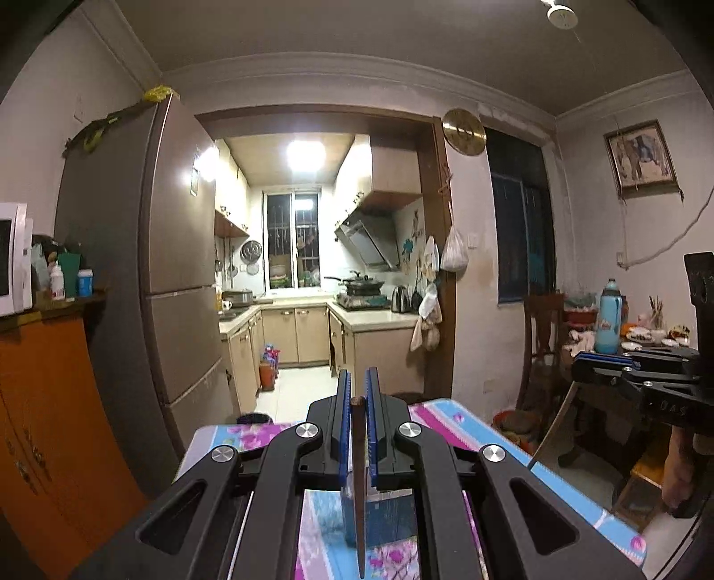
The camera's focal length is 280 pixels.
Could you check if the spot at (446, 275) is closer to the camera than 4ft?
nope
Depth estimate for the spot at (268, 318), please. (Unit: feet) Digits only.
10.1
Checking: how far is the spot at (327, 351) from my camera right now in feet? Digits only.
10.6
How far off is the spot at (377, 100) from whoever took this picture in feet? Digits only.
4.5
